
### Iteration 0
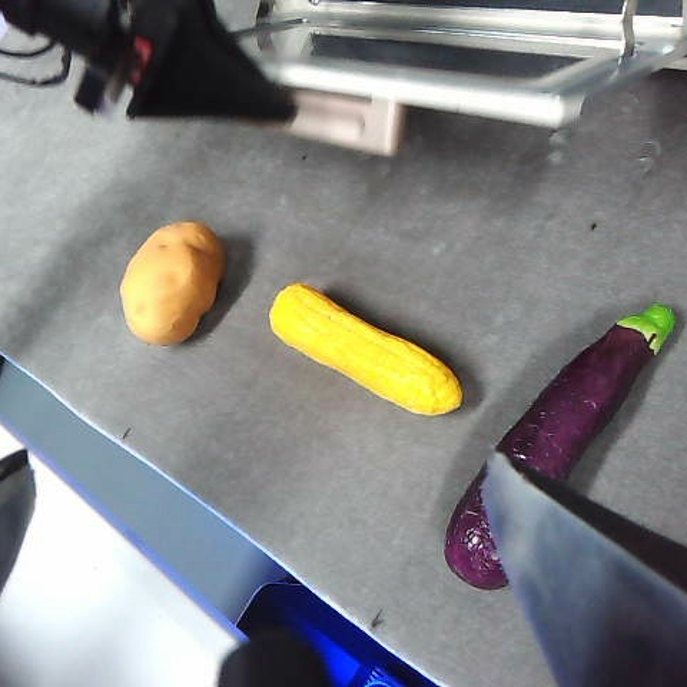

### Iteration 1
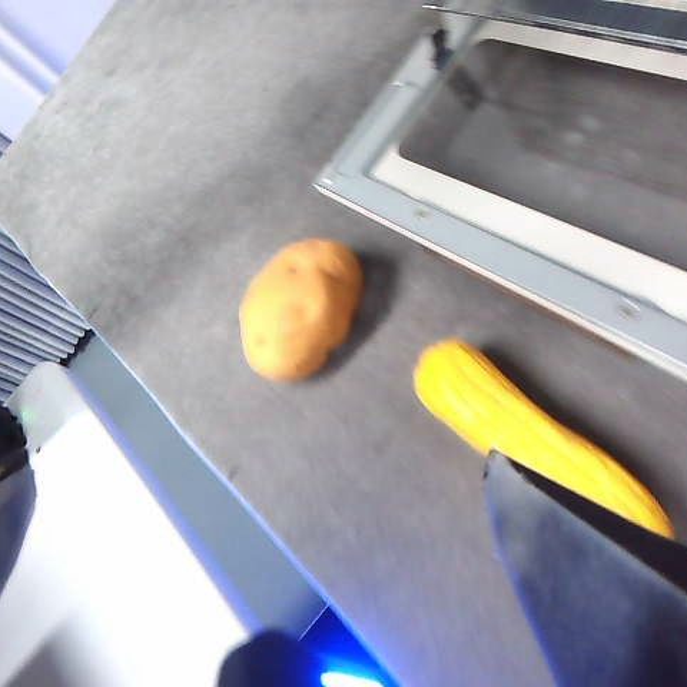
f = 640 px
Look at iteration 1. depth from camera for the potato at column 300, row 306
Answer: Roughly 369 mm.
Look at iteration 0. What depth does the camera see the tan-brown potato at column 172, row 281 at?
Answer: It's 432 mm away.
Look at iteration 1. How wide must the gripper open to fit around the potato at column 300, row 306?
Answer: Close to 67 mm.
